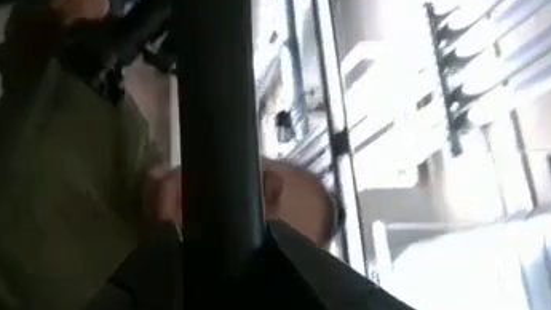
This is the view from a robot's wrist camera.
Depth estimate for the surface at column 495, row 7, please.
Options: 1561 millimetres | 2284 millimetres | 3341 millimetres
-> 2284 millimetres
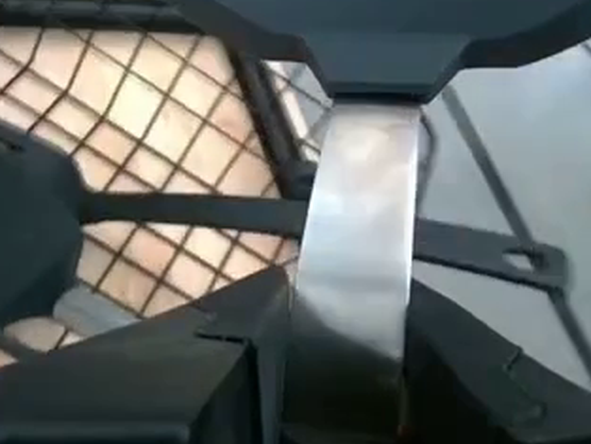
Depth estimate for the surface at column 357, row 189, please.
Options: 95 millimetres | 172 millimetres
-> 95 millimetres
